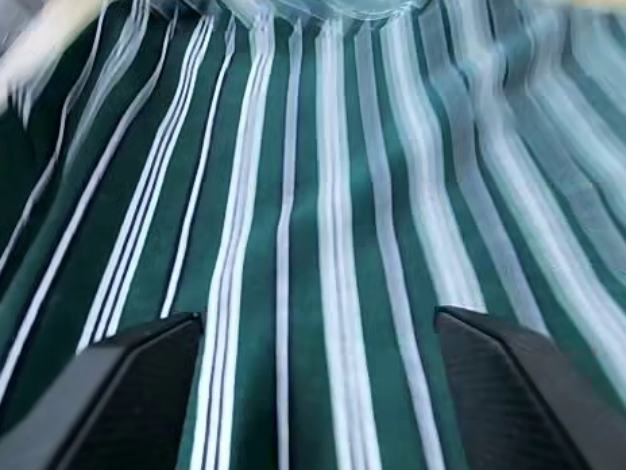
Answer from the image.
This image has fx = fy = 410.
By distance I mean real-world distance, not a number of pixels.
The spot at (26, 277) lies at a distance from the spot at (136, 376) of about 5 inches.
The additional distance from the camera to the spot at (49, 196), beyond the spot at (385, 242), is 1 inch.
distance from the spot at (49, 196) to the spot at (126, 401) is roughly 6 inches
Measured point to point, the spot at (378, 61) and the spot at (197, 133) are 4 inches apart.
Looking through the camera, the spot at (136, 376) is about 3 inches away.
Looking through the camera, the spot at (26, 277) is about 6 inches away.
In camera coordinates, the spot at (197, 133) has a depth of 8 inches.
